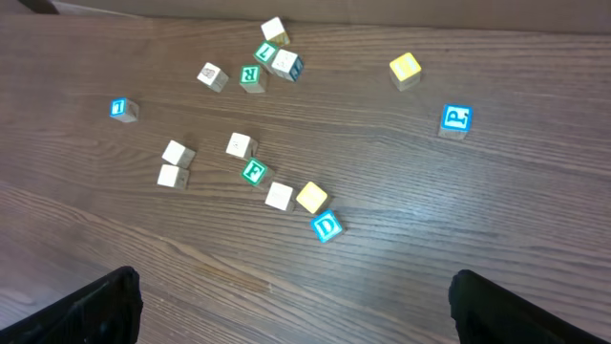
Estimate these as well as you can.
Question: Tell me the distance between the camera and the spot at pixel (532,171). Answer in m.
Answer: 0.347 metres

Question: Tell me the distance between the camera and the spot at pixel (504,96). Answer in m.
Answer: 0.373 metres

Question: Tell me the distance between the camera and the spot at pixel (53,21). Answer in m.
Answer: 0.685 metres

Question: Tell me the distance between the camera and the spot at pixel (270,178). Answer in m.
Answer: 0.431 metres

